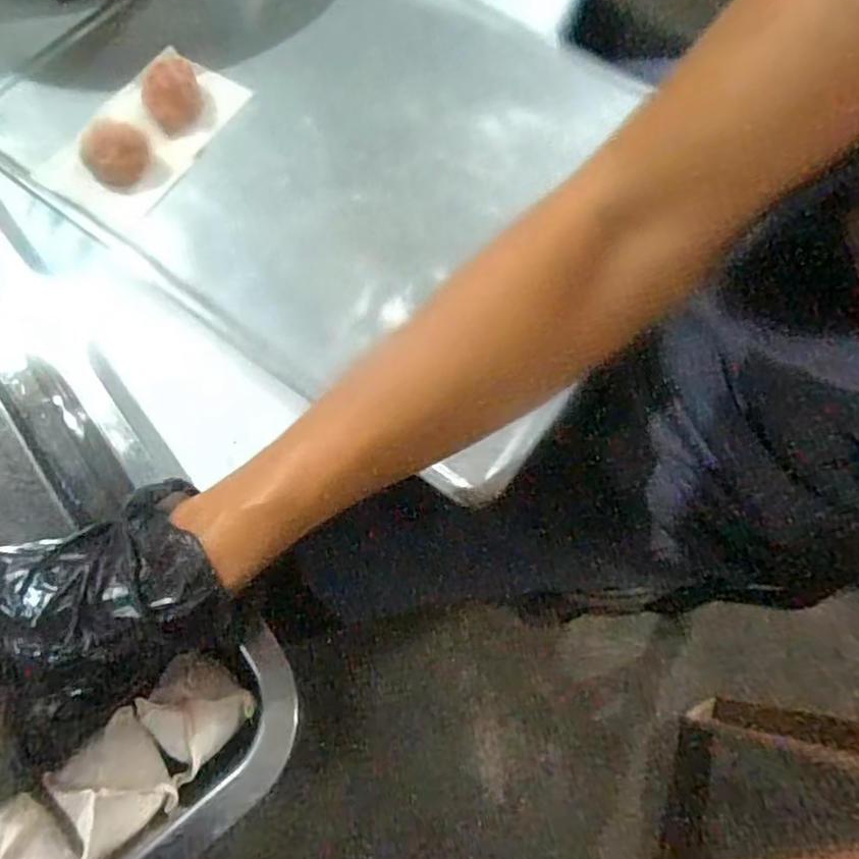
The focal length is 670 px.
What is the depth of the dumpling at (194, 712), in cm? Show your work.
Edges: (157, 746), (234, 673)
Actual size ≈ 4.5 cm
Size in the image = √((234 − 157)² + (746 − 673)²) = 106 px
Depth = focal length × actual size / size in the image = 670 × 4.5 / 106 = 28.4 cm
